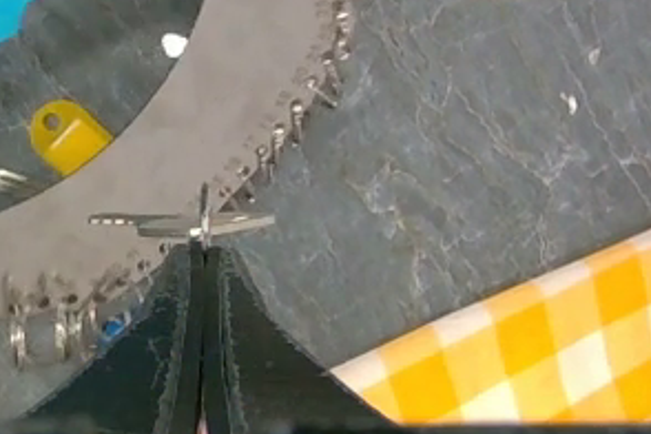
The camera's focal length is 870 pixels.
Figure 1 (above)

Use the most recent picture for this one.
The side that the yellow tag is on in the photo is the left.
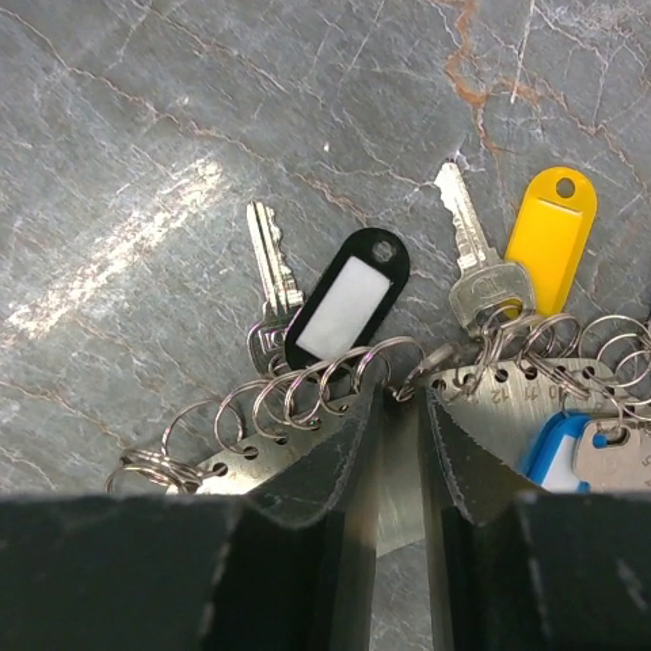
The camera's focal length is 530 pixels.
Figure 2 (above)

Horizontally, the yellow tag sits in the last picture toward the right.
